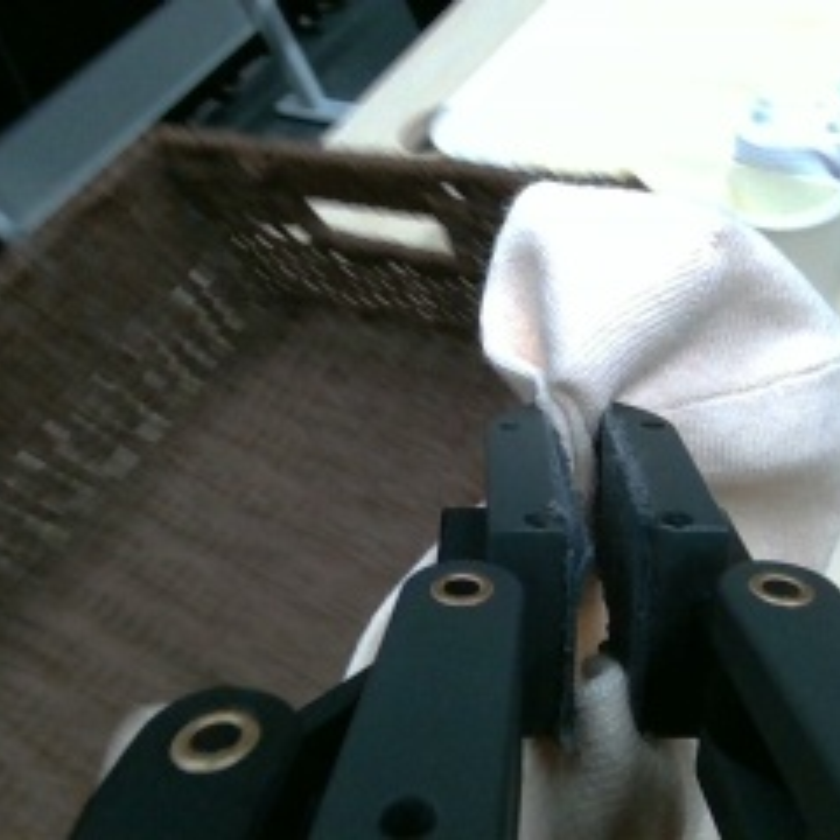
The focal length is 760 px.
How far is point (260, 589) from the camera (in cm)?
33.2
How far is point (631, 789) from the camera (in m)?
0.083
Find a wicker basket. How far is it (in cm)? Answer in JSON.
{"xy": [103, 509], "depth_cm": 38.4}
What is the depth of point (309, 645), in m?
0.311
